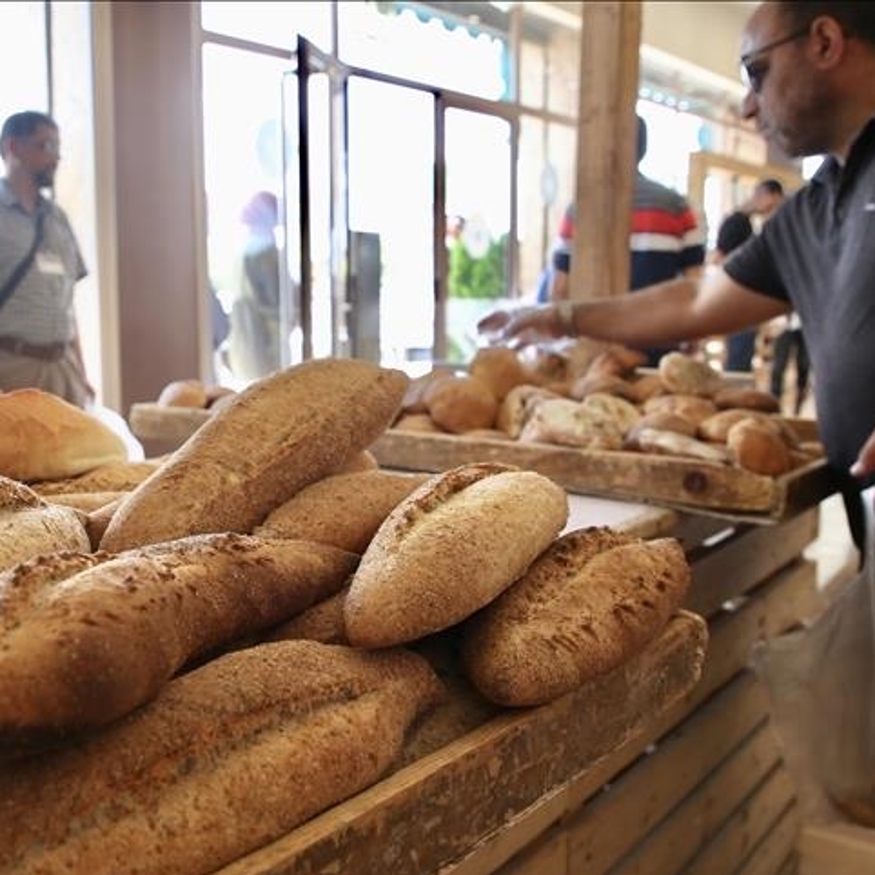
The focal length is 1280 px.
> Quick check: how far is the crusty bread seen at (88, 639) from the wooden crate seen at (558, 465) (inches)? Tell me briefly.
Just about 37.8 inches.
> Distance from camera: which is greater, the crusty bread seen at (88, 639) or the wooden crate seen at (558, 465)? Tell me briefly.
The wooden crate is more distant.
